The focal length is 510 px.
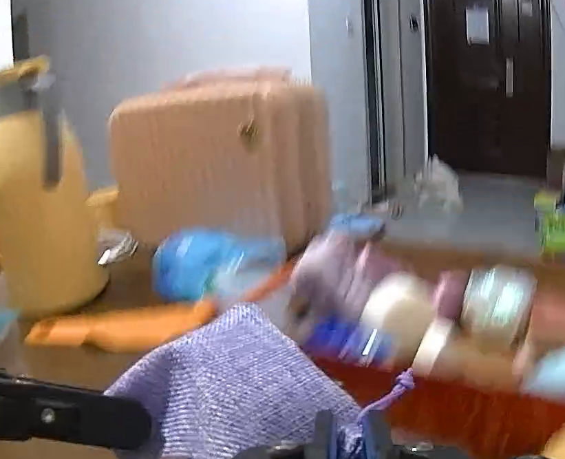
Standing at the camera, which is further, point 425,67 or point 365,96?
point 425,67

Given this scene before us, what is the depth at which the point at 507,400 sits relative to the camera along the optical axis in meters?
0.264

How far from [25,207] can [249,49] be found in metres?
2.652

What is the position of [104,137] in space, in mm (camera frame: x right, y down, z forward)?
(-1408, -747, 3854)

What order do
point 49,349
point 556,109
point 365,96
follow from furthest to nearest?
point 556,109
point 365,96
point 49,349

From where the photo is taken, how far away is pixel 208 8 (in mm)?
3058

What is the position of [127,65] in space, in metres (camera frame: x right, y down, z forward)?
(-1.153, -1.221, 3.532)

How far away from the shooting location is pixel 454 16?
433.0cm

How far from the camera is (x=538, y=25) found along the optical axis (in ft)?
12.964

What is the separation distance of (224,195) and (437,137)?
443.3 cm

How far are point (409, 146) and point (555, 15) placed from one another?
185.3cm

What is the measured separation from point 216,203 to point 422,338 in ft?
1.197

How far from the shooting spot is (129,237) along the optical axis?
777mm

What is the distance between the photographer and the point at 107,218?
34.81 inches

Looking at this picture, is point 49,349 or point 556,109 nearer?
point 49,349

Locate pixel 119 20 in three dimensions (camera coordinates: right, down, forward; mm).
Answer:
(-1233, -1572, 3459)

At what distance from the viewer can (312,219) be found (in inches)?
26.96

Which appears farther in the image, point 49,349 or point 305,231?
point 305,231

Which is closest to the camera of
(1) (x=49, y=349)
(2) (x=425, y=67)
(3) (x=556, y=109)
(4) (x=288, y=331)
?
(4) (x=288, y=331)

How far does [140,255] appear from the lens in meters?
0.781

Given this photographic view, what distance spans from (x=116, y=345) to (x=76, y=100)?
3.950 metres

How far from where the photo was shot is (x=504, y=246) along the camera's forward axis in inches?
111.21

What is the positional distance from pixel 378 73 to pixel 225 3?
4.584 feet
